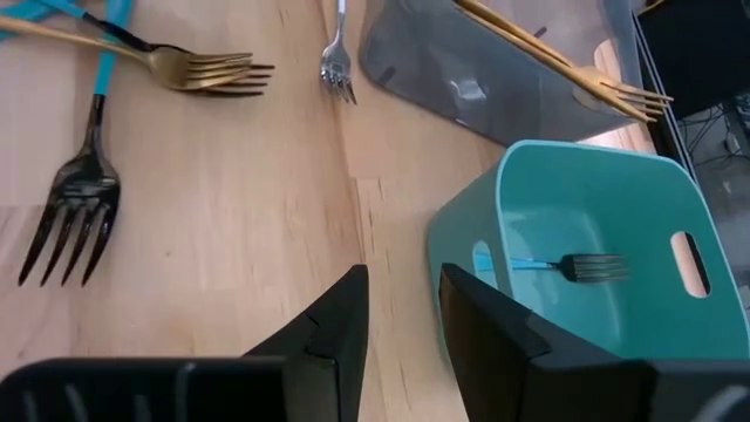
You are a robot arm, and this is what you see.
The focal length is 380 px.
The left/right displacement of the blue-handled fork at column 563, row 266 relative to the tool tip is 0.138 m right.
The axial distance from the jaws to the blue-handled fork at column 563, row 266 is 0.167 m.
